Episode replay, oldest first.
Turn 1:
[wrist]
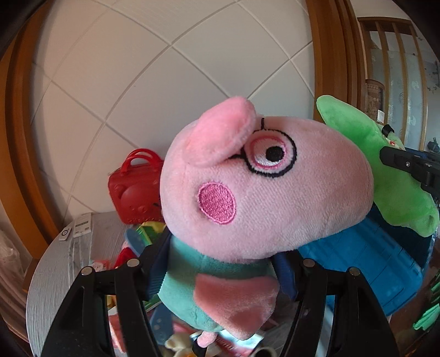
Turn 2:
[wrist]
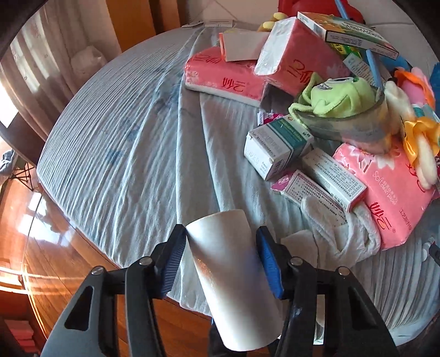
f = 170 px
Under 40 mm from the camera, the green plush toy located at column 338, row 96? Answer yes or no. no
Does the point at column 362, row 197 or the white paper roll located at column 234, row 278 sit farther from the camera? point at column 362, row 197
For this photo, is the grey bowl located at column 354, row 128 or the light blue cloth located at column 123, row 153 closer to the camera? grey bowl
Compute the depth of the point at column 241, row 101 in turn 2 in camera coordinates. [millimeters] 202
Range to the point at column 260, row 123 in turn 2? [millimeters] 188
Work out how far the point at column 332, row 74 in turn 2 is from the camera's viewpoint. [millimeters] 140
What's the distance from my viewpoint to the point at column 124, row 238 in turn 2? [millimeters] 140
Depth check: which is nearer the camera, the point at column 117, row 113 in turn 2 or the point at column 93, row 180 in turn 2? point at column 93, row 180 in turn 2
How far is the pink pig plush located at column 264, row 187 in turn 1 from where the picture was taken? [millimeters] 68
